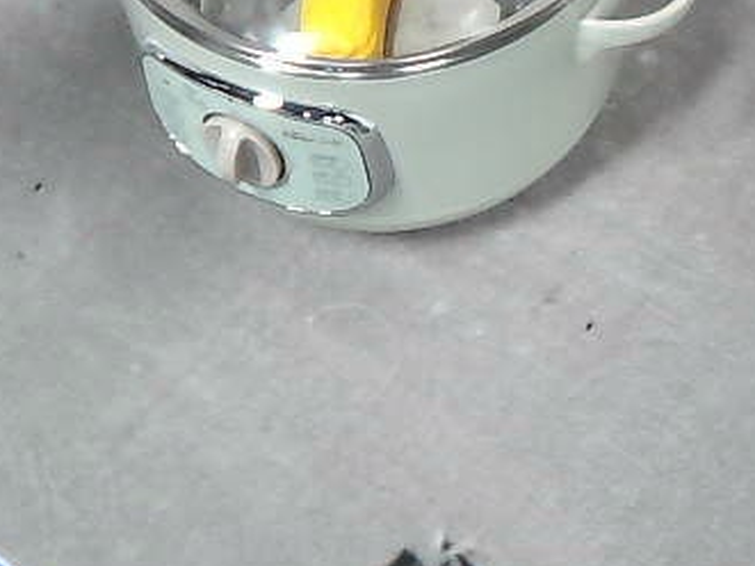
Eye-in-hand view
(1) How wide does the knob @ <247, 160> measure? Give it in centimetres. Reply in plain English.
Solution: A grasp on the knob @ <247, 160> requires a jaw opening of about 3.1 cm.
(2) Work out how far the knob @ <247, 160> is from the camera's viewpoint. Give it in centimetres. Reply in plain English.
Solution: The range from the camera to the knob @ <247, 160> is 45.4 cm.
